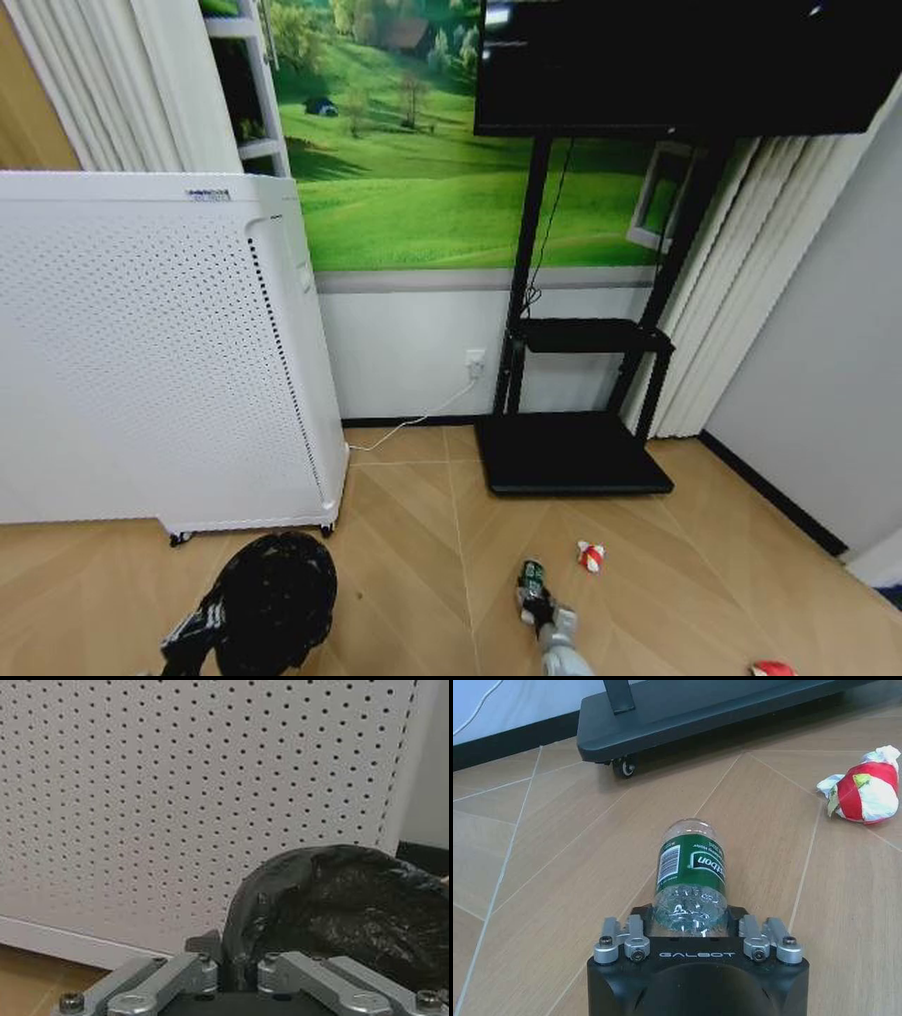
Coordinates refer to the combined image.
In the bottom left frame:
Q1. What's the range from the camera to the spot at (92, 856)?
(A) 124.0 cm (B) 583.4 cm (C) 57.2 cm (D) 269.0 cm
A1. C

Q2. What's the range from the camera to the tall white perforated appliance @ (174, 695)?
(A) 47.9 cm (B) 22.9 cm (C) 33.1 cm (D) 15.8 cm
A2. A

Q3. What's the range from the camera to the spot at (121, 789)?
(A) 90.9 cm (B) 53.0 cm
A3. B

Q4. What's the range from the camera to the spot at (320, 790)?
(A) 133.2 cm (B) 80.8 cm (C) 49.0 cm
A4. C

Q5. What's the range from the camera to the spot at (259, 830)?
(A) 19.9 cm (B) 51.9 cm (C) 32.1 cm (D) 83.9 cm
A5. B

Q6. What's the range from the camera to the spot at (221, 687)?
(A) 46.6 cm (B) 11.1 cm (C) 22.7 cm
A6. A

